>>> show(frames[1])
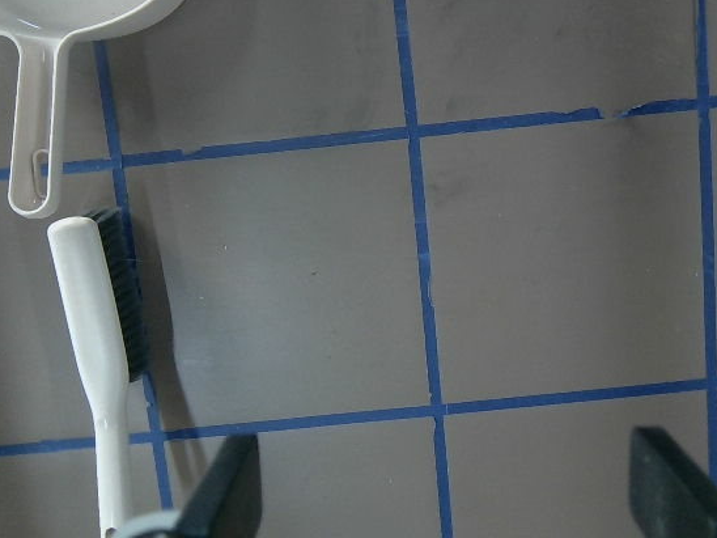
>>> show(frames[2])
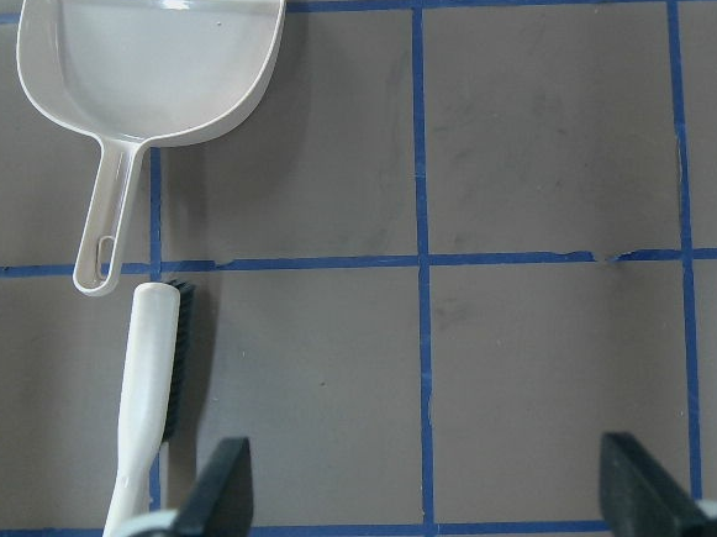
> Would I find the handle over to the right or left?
left
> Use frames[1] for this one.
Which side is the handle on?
left
